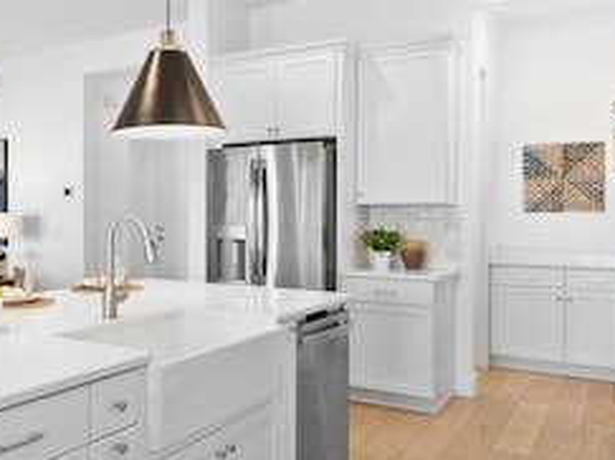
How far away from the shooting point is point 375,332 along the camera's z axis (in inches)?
180

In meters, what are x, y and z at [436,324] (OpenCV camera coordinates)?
(0.74, 0.58, 4.47)

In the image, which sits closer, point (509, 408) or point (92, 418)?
point (92, 418)

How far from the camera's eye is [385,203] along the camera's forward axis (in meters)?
4.88

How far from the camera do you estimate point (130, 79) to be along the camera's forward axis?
6.67 metres

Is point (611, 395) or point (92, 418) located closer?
point (92, 418)

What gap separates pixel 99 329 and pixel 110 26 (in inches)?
170

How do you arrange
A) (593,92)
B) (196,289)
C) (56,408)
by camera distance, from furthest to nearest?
(593,92) → (196,289) → (56,408)

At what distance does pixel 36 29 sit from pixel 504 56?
13.1ft

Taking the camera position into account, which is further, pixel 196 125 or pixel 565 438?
pixel 565 438

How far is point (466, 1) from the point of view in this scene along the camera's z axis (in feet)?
15.9

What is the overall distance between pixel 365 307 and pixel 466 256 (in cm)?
81

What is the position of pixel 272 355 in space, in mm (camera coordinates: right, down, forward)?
(-157, 476, 2643)

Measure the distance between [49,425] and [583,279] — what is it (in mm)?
4591

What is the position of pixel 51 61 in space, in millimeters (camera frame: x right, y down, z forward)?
(-2598, -1711, 6502)

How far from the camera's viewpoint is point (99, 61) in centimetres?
624

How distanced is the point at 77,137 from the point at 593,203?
4.45 m

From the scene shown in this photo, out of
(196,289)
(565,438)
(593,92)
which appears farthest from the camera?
(593,92)

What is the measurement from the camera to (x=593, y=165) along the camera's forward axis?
5.79 metres

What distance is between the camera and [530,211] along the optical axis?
599cm

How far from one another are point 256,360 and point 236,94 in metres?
2.82

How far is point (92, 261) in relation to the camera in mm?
6438

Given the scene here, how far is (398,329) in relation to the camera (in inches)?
177
